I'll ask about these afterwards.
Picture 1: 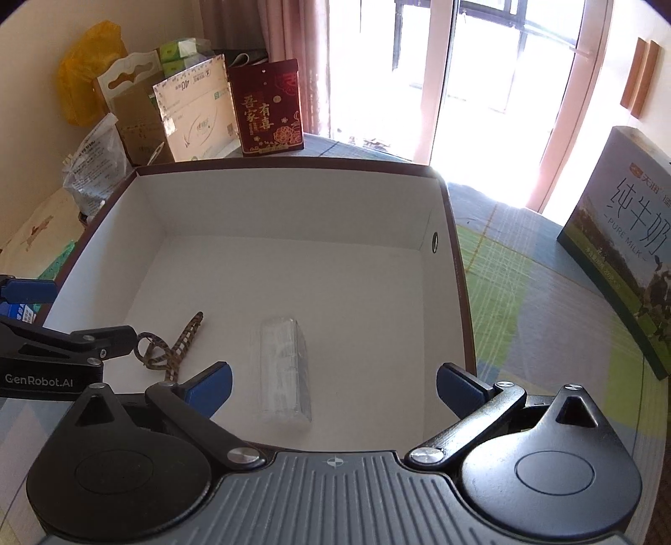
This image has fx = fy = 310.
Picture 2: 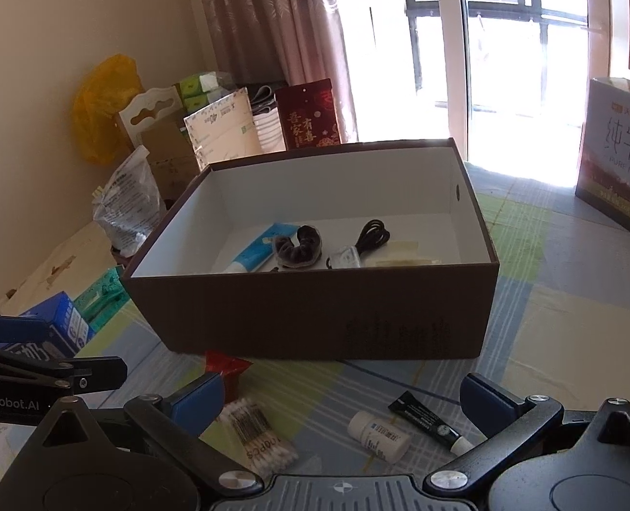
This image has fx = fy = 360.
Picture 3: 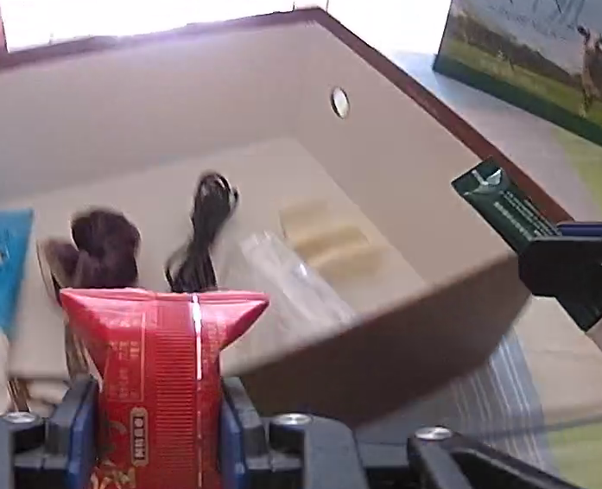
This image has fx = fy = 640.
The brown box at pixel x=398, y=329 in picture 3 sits 0.263 m from the camera.
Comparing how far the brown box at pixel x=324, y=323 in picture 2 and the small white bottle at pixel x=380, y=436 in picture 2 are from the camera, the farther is the brown box.
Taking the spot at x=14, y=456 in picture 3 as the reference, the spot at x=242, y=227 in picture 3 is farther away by 0.354 m.
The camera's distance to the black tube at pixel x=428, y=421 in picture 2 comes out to 0.263 m.
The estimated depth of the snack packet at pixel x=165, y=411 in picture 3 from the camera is 0.123 m.
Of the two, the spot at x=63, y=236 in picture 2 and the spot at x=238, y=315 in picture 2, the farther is the spot at x=63, y=236 in picture 2.
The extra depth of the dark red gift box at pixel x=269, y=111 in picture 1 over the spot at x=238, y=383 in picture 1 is 0.167 m.
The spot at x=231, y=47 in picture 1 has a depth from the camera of 1.233 m.
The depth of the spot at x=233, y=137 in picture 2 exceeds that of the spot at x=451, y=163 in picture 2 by 0.924 m.
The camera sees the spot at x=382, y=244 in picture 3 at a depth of 0.445 m.
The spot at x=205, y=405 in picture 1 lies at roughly 0.097 m from the camera.
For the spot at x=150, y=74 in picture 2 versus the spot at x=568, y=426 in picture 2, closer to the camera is the spot at x=568, y=426 in picture 2.
